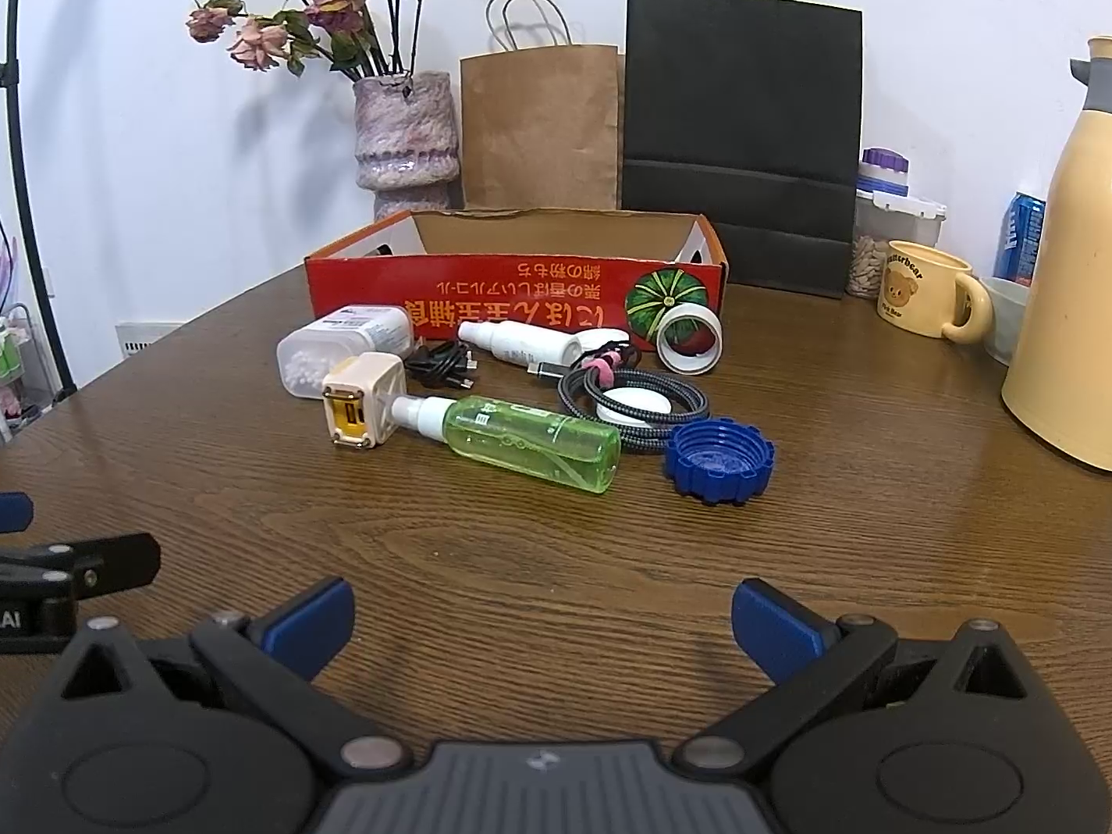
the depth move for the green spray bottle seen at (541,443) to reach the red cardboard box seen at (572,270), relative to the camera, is farther
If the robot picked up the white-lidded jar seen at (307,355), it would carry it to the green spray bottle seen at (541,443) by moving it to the right in the frame.
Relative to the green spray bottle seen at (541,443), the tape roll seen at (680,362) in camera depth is farther.
